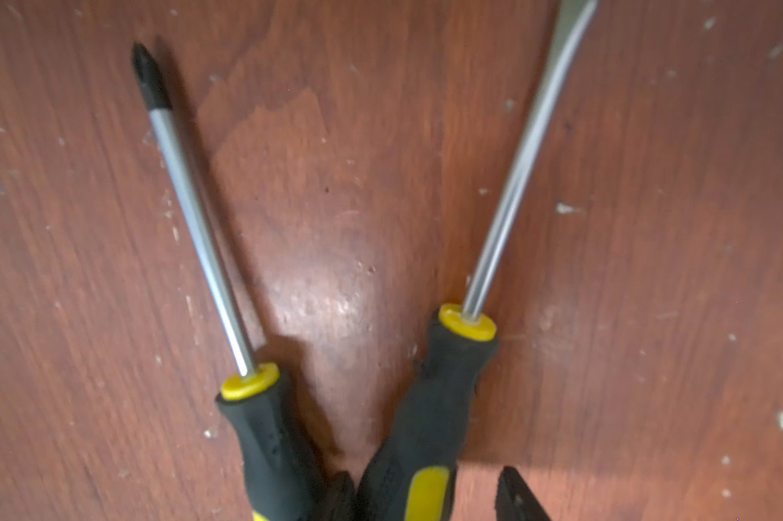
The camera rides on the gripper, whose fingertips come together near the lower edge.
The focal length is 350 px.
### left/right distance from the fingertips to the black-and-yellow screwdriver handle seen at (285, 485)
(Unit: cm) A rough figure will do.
4 to the left

